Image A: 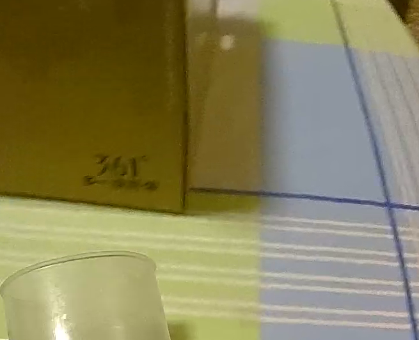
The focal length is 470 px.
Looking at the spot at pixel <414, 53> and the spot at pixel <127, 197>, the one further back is the spot at pixel <414, 53>.
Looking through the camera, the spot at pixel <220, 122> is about 29.8cm away.
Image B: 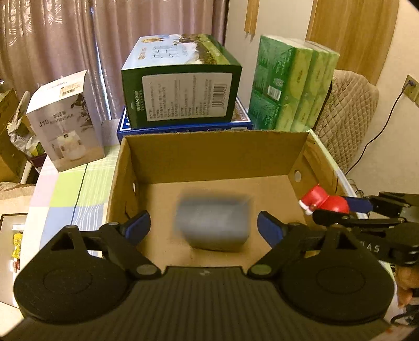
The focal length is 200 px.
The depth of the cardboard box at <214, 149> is 33.4cm.
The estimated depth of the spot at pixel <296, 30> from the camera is 46.1cm.
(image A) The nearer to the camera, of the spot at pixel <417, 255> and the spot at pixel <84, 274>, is the spot at pixel <84, 274>.
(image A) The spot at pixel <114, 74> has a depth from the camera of 18.5cm.
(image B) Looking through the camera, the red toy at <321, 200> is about 20.3cm away.
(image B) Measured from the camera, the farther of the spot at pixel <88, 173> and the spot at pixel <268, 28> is the spot at pixel <268, 28>.
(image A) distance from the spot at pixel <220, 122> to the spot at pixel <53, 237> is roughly 12.6cm
